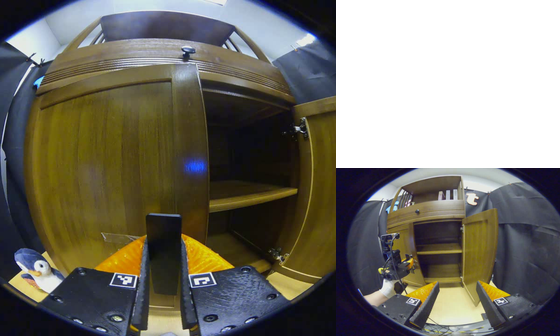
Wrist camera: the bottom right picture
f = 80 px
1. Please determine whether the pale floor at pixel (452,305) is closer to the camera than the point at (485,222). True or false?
False
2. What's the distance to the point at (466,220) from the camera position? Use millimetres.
317 millimetres, roughly.
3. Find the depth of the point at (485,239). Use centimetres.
The point at (485,239) sits about 18.8 centimetres away.
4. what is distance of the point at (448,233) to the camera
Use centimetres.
77.6 centimetres.
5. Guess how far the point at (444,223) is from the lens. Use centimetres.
Looks like 73.8 centimetres.
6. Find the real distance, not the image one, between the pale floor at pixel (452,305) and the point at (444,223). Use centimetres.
84.8 centimetres
